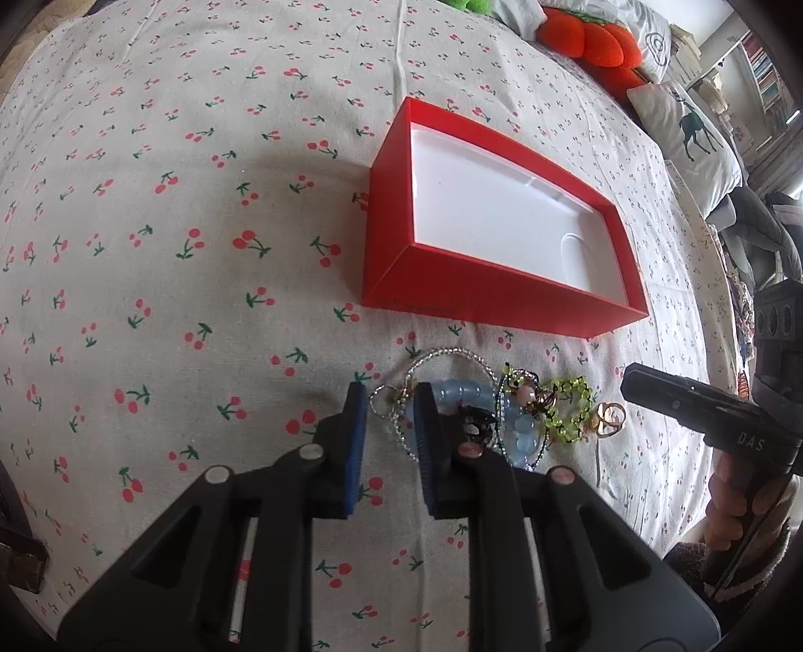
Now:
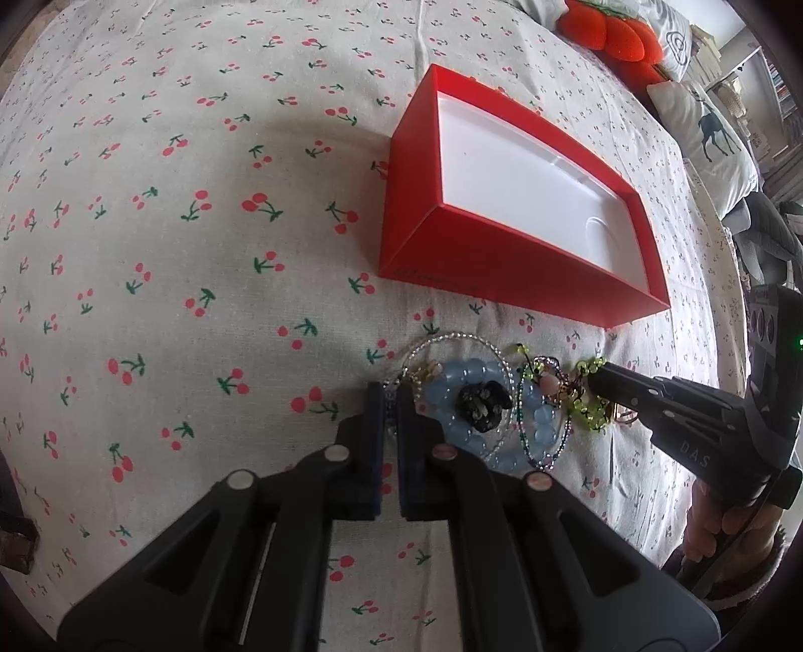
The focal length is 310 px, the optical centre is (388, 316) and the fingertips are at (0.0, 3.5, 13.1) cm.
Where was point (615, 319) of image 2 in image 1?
[595, 330]
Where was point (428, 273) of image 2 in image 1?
[408, 301]
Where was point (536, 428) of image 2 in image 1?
[518, 436]
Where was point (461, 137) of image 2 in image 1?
[436, 166]
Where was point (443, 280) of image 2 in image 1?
[423, 306]
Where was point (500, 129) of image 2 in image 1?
[474, 155]
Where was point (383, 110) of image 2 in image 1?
[362, 140]
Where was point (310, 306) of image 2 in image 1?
[299, 336]
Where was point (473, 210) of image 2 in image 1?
[443, 246]
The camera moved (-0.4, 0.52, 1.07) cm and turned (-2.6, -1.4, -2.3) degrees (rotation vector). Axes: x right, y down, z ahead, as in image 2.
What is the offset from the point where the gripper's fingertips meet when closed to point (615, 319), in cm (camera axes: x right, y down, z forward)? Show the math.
Match in image 1: (595, 330)
Lens distortion: too large to triangulate
Depth: about 16.2 cm
Right of the camera: about 14.9 cm
Down from the camera: about 0.2 cm
From the fingertips = (right, down, depth) - fingertips = (14.9, 0.2, 16.2) - (0.0, 3.5, 13.1) = (14.9, -3.3, 3.1) cm
Would the fingertips close on that exact spot? no
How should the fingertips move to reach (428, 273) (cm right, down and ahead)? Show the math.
Match in image 1: (408, 301)
Lens distortion: small
Corrected for the turn = (408, 301) rotated by (2.6, 1.4, 2.3) degrees = (417, 288)
Parallax in y = 288 - 273 = 15 px
Pixels from centre = 288 - 316 = -28 px
Depth = (focal length * move down - pixels from centre * move ahead) / parallax = (310 * 0.52 - (-28) * 1.07) / 15 = (161.2 - (-29.96)) / 15 = 191.16 / 15 = 12.7 cm
Right of the camera = (x - centre x) * depth / focal length = (428 - 388) * 12.7 / 310 = 1.6 cm
Down from the camera = (y - centre y) * depth / focal length = (273 - 316) * 12.7 / 310 = -1.8 cm
From the fingertips = (right, down, depth) - fingertips = (1.6, -1.8, 12.7) - (0.0, 3.5, 13.1) = (1.6, -5.3, -0.4) cm
Would the fingertips close on that exact spot? no
